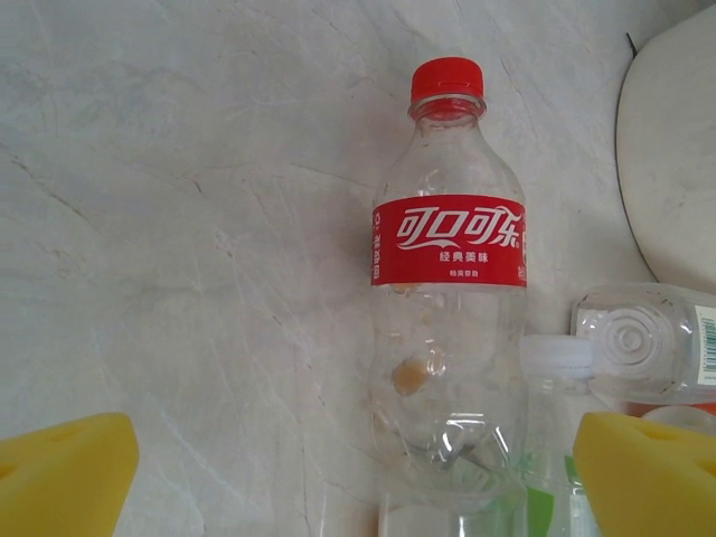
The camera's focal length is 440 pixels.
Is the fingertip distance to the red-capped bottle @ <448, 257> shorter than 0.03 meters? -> no
